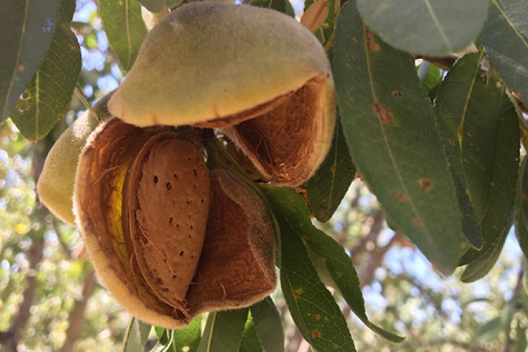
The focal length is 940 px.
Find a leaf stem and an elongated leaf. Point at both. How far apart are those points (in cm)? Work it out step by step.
Leaf stem: pixel (85, 100), depth ≈ 20.1 cm
Elongated leaf: pixel (480, 148), depth ≈ 20.8 cm
Difference across the image ≈ 8.7 cm
Depth difference = 20.8 − 20.1 = 0.7 cm
Distance = √(difference across the image² + depth difference²) = √(8.7² + 0.7²) = 8.7 cm
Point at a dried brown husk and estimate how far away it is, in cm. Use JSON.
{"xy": [170, 227], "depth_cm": 18.8}
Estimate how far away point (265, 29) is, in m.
0.163
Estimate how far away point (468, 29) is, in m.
0.157
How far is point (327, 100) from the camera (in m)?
0.167
